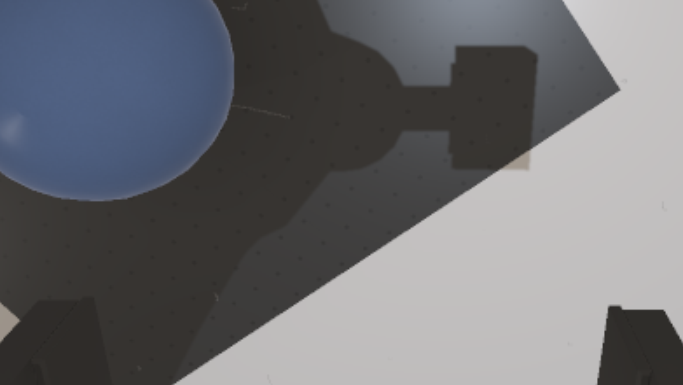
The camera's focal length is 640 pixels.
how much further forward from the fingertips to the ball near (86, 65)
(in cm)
4.4
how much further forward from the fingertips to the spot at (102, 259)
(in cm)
10.5
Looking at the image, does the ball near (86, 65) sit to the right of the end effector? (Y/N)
N
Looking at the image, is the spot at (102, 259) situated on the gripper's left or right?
left
